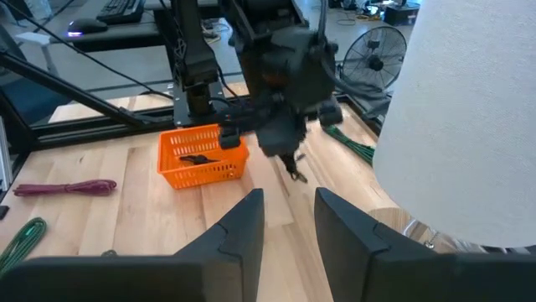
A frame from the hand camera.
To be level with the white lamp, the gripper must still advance 78 mm.
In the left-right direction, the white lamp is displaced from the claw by 120 mm to the right.
